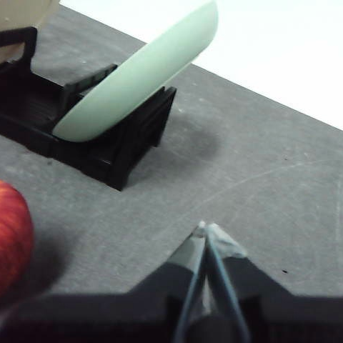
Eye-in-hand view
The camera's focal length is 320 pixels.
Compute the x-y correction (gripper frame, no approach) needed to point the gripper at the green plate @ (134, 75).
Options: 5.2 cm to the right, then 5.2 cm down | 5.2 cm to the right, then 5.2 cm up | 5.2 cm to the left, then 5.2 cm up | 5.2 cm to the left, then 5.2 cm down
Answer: 5.2 cm to the left, then 5.2 cm up
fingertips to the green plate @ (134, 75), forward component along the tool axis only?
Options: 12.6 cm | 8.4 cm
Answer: 12.6 cm
